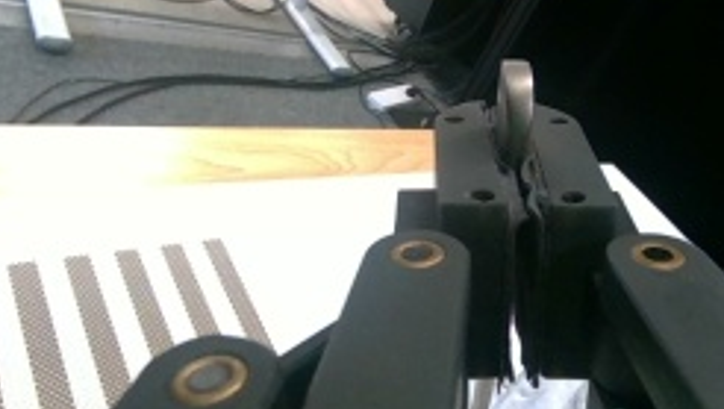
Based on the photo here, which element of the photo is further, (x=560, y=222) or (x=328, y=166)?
(x=328, y=166)

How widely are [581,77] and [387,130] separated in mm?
1242

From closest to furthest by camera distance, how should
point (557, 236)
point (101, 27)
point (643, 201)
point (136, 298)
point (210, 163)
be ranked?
1. point (557, 236)
2. point (136, 298)
3. point (210, 163)
4. point (643, 201)
5. point (101, 27)

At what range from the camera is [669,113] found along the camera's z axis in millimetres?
1411

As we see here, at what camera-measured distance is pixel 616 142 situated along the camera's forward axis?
5.096 feet

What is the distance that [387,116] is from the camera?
1887 mm

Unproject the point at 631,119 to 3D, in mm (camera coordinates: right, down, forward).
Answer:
(671, -212, 1504)

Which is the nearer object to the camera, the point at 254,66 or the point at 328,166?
the point at 328,166

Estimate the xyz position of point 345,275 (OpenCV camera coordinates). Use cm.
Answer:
(-0.8, 4.2, 39.2)

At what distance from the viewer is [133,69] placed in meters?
1.607

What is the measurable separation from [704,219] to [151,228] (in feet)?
4.385

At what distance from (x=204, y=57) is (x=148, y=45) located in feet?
0.451

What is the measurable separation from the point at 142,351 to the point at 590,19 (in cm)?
153.7

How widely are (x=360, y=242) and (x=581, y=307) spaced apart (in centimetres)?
33.4

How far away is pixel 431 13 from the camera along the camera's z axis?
191.4cm

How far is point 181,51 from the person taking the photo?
173.9 centimetres

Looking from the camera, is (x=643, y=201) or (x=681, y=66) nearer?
(x=643, y=201)

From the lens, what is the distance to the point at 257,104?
1.692 meters

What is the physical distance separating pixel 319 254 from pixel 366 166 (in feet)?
0.472

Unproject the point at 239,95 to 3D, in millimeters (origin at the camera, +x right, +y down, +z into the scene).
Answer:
(-306, -283, 1692)

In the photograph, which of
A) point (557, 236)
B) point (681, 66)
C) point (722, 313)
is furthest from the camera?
point (681, 66)

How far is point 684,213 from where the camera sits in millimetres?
1406

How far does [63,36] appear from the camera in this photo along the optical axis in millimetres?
1530
